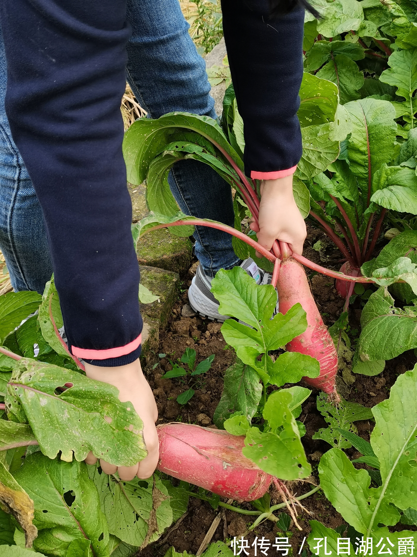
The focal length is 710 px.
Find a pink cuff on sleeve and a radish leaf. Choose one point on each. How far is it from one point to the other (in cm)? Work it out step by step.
Pink cuff on sleeve: at (107, 351), depth ≈ 79.0 cm
Radish leaf: at (74, 414), depth ≈ 82.8 cm
Difference in the image plane ≈ 8.8 cm
Depth difference = 82.8 - 79.0 = 3.8 cm
Straight-line distance = sqrt(difference in the image plane^2 + depth difference^2) = sqrt(8.8^2 + 3.8^2) = 9.6 cm
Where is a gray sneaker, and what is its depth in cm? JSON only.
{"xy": [208, 299], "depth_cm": 130.5}
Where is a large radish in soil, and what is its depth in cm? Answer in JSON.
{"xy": [315, 325], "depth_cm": 106.1}
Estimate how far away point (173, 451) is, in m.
0.936
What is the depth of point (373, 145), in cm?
116.5
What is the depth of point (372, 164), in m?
1.179
